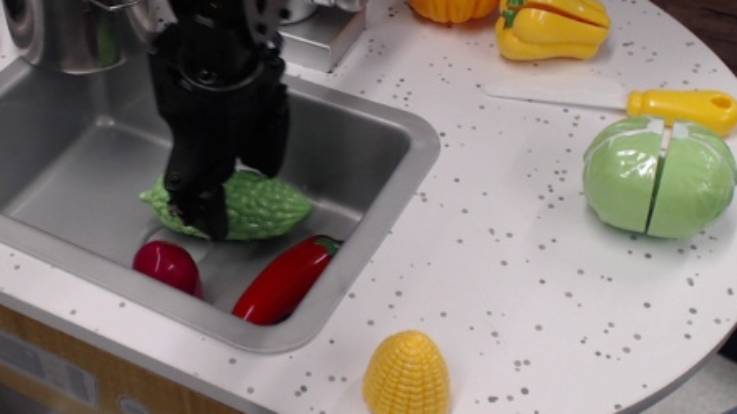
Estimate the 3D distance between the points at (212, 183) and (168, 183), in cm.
3.0
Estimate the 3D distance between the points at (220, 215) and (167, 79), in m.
0.079
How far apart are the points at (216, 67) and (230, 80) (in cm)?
0.9
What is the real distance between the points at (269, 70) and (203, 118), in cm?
5.5
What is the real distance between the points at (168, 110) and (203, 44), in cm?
6.3
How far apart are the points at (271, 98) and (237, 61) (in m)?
0.082
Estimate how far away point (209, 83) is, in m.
0.460
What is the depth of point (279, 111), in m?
0.530
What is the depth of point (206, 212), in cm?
50.5
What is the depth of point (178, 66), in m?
0.470
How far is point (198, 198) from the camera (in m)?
0.498
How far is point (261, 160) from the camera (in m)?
0.570
